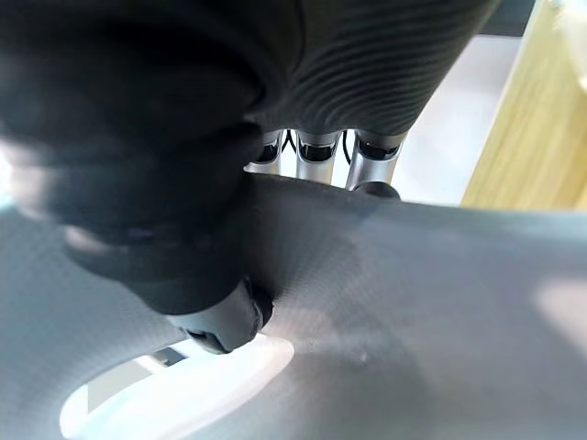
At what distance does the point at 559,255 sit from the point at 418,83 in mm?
60

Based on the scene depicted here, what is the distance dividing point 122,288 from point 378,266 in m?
0.071

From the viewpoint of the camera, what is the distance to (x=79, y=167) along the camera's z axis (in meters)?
0.043

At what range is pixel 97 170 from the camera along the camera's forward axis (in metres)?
0.043

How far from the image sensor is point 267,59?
4.5 centimetres

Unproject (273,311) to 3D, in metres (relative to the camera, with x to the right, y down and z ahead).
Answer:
(-0.005, 0.029, 0.100)

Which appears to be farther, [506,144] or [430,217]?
[506,144]

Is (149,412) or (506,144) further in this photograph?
(506,144)

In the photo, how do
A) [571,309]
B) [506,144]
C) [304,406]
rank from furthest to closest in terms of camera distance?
[506,144] > [304,406] > [571,309]

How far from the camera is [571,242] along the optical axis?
0.073 meters

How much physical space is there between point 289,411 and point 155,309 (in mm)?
59

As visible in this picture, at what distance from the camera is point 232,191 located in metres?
0.058

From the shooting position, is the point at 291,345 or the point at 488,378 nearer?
the point at 488,378

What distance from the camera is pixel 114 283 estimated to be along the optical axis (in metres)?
0.068

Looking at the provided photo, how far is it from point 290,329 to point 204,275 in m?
0.053

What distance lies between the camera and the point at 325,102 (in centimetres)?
6.6

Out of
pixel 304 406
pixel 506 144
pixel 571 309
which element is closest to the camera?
pixel 571 309

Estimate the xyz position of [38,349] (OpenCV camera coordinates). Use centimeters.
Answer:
(-6.4, 3.1, 7.1)

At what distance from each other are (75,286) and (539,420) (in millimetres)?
129

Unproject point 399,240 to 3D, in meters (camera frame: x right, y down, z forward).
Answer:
(0.034, 0.003, 0.083)

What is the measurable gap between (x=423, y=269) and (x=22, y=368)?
11.3cm

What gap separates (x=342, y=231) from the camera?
0.277ft

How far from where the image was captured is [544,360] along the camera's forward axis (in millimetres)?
76
